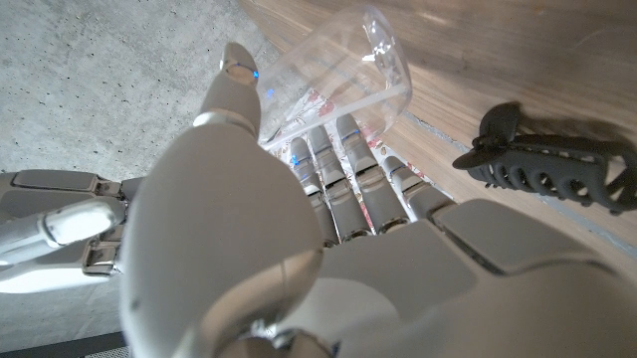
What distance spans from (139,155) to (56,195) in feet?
2.232

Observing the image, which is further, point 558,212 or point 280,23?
point 280,23

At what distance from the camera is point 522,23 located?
0.101 metres

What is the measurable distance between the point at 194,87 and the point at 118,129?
0.817 ft

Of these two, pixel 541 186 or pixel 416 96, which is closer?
pixel 541 186

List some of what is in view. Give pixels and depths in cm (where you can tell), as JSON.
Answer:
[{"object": "black hair clip", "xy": [542, 170], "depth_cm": 12.2}, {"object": "clear bottle", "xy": [338, 74]}]

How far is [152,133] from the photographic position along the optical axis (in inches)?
28.28

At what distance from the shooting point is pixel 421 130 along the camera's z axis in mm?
304

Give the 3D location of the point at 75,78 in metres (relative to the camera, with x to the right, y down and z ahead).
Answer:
(-0.593, -0.244, 0.551)

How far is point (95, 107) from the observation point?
0.605 meters

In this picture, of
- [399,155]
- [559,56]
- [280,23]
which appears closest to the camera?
[559,56]

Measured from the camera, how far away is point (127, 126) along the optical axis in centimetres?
67.1

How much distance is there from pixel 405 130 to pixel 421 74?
17.3cm

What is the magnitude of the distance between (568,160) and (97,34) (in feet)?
2.719

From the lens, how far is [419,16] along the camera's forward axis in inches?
5.69

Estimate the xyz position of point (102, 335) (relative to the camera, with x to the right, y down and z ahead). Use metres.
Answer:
(-1.094, 0.716, 1.145)

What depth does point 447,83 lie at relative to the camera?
0.583ft

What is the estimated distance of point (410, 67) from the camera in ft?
0.662
